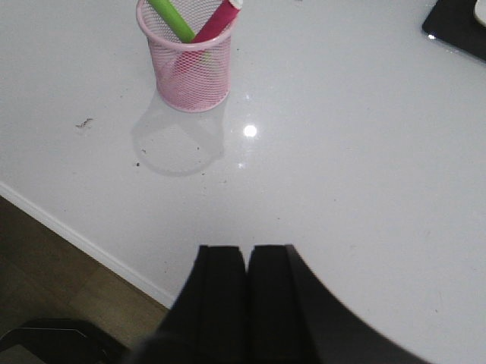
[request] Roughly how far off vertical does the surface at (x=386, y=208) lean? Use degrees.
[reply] 90°
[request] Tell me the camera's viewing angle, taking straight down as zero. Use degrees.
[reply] 25°
